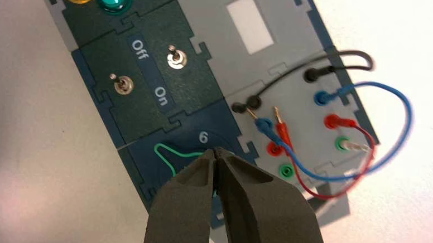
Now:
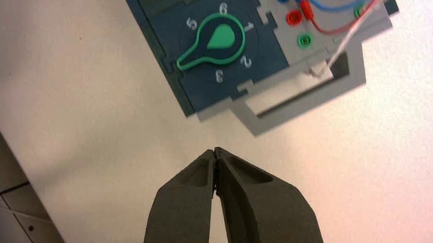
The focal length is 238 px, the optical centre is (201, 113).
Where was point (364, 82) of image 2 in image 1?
[348, 213]
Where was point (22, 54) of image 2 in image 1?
[3, 145]
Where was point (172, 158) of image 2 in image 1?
out of view
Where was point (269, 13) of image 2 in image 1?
[250, 142]
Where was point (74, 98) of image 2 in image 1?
[54, 190]
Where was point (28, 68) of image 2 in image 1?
[8, 159]
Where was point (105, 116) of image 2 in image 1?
[86, 210]
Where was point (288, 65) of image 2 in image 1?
hidden
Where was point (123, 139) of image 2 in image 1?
[103, 234]
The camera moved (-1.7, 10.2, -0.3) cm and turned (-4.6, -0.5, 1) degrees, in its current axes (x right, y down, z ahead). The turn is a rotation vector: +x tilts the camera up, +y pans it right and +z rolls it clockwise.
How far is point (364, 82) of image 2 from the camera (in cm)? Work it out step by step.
Same point in image 1: (348, 213)
Lens distortion: small
With the camera's turn undone = (348, 213) rotated by (4.6, 0.5, -1) degrees = (348, 189)
Shift in y = 189 − 82 = 107 px
Pixels from centre = 189 − 113 = 76 px
Depth = (focal length × move down − pixels from centre × move ahead) ÷ shift = (238 × 10.2 − 76 × (-0.3)) ÷ 107 = (2427.6 − (-22.8)) ÷ 107 = 2450.4 ÷ 107 = 22.9 cm
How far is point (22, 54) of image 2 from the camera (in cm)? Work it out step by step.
Same point in image 1: (3, 145)
Lens distortion: small
With the camera's turn undone = (3, 145) rotated by (4.6, 0.5, -1) degrees = (8, 129)
Shift in y = 129 − 54 = 75 px
Pixels from centre = 129 − 113 = 16 px
Depth = (focal length × move down − pixels from centre × move ahead) ÷ shift = (238 × 10.2 − 16 × (-0.3)) ÷ 75 = (2427.6 − (-4.8)) ÷ 75 = 2432.4 ÷ 75 = 32.4 cm
